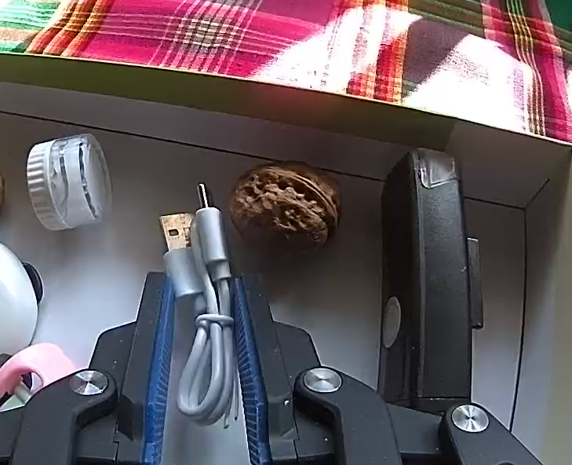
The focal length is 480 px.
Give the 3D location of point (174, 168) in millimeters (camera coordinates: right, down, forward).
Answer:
(-36, -20, 151)

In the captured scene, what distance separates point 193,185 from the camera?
14.9 cm

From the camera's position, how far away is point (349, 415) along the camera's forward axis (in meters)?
0.076

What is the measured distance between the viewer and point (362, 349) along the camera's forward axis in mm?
129

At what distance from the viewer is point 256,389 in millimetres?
82

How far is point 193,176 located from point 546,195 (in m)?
0.111

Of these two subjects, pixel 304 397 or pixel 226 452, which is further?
pixel 226 452

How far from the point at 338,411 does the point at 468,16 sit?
18.6 centimetres

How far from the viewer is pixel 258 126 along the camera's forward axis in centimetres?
13.9

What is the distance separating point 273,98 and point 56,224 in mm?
72

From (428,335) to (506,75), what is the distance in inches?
4.88

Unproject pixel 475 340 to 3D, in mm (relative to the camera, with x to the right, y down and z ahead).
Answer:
(55, 32, 129)

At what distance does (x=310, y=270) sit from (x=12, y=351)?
8.9 cm

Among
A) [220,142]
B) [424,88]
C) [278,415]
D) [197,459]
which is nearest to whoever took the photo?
[278,415]

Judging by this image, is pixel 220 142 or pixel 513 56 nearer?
pixel 220 142

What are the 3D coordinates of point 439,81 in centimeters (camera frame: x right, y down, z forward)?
(6.1, -5.5, 17.3)

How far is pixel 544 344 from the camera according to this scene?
115mm

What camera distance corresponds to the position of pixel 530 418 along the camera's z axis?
109 mm

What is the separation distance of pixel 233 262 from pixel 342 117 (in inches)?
2.00

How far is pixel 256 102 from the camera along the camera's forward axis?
13.2 cm

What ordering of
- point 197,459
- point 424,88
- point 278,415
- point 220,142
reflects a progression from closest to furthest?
1. point 278,415
2. point 197,459
3. point 220,142
4. point 424,88

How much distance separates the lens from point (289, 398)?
0.080 meters

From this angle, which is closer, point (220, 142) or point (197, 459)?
point (197, 459)
